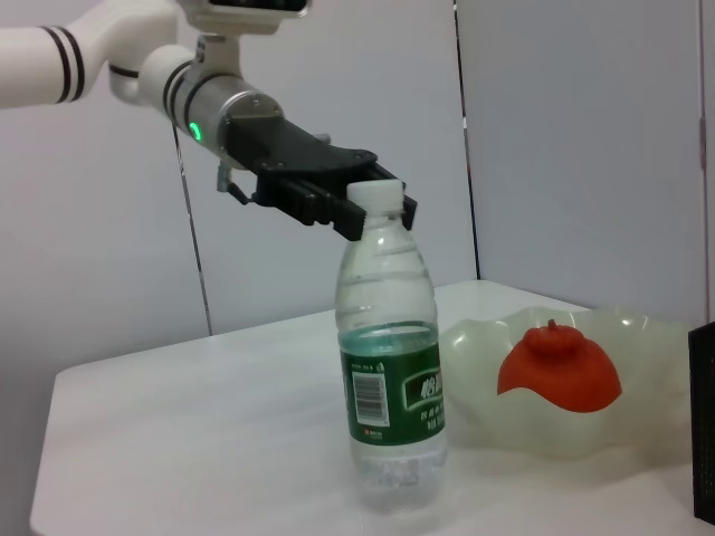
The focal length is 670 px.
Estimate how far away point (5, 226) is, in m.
0.808
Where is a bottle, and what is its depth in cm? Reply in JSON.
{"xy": [385, 307], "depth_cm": 38.7}
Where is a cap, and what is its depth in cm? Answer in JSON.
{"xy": [375, 195], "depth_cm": 39.4}
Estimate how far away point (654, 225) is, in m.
0.699
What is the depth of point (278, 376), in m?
0.709
